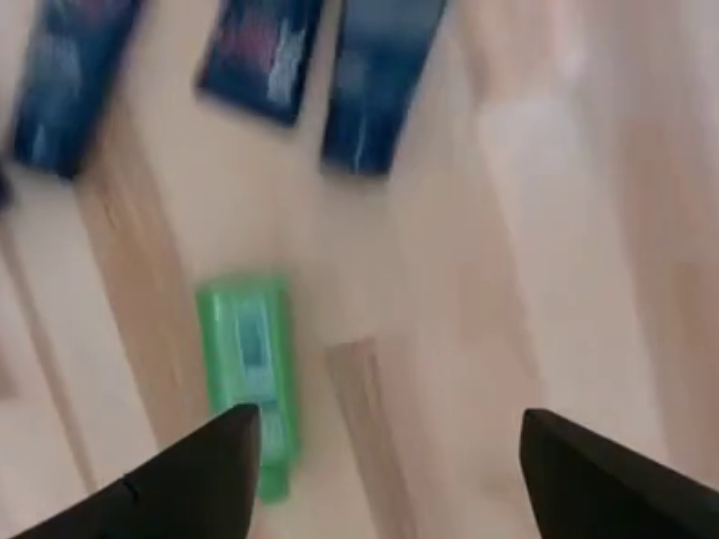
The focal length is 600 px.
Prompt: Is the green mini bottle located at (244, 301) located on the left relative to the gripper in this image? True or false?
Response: True.

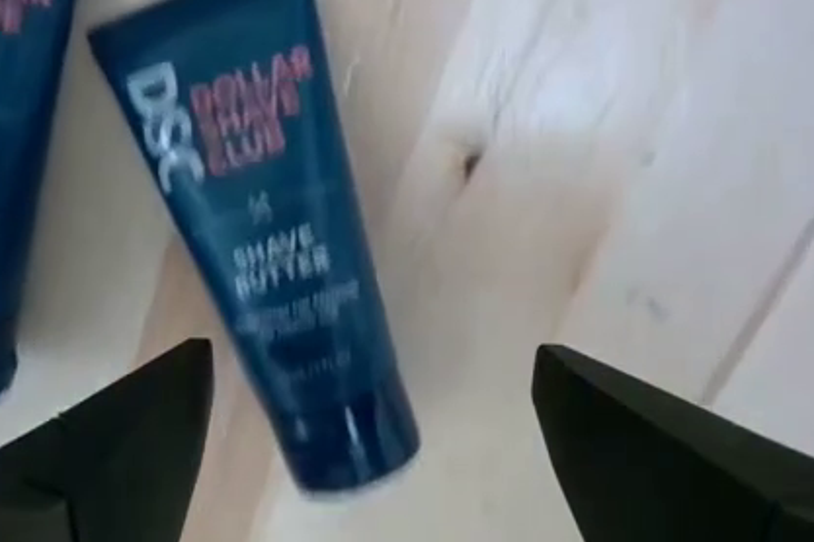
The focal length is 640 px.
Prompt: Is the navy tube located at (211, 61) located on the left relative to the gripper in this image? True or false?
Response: True.

